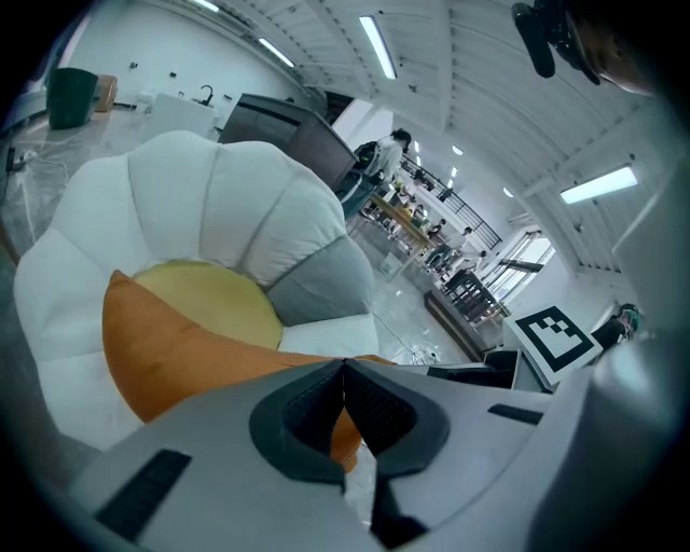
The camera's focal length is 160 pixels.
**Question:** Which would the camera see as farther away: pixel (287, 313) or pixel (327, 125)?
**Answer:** pixel (327, 125)

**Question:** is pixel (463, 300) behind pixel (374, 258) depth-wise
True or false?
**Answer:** true

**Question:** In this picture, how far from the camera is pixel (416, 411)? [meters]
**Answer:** 0.05

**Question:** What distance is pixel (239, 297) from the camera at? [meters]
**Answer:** 0.38

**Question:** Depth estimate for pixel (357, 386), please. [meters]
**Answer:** 0.09

